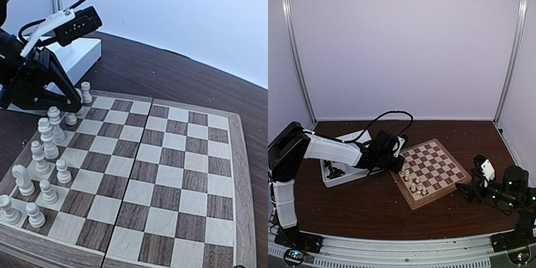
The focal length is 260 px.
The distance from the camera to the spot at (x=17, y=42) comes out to 26.2 centimeters.
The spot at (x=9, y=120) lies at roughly 39.8 centimeters from the camera.
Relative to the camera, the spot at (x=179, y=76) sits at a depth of 53.5 centimeters.
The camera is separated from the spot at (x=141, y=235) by 22.8 centimeters.
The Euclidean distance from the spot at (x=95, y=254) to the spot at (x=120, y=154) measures 13.2 centimeters.
